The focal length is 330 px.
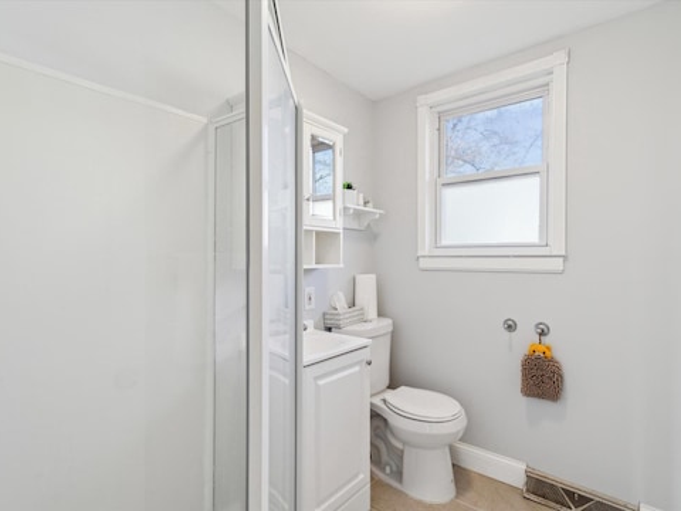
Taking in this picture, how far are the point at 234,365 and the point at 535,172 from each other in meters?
1.88

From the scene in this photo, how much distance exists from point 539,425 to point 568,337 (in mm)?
495

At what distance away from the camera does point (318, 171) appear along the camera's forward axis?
1674 mm

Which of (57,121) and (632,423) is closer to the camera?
(57,121)

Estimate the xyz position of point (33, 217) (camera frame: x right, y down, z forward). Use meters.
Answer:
(-0.42, -0.05, 0.44)

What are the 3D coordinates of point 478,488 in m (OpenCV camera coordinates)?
(0.74, 1.25, 1.75)

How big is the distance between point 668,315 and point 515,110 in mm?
1278

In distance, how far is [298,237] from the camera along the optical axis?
4.06 feet

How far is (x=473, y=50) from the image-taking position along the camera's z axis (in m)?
1.80

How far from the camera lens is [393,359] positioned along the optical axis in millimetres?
2240

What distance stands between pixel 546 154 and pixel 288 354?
1.72m

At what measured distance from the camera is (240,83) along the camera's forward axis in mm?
611

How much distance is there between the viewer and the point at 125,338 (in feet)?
1.70

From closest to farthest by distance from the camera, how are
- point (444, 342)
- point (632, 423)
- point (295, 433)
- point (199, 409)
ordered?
1. point (199, 409)
2. point (295, 433)
3. point (632, 423)
4. point (444, 342)

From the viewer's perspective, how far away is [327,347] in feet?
5.02

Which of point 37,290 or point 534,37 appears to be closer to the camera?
point 37,290

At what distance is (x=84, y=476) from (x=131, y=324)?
0.76ft

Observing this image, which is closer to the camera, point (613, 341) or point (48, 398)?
point (48, 398)

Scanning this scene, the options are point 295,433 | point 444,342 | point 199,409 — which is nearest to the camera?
point 199,409

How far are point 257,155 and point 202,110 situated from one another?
0.12m

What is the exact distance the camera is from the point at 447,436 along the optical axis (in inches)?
62.6

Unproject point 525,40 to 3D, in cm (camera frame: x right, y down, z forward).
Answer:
(97, -113, 172)

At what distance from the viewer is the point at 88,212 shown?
49 centimetres
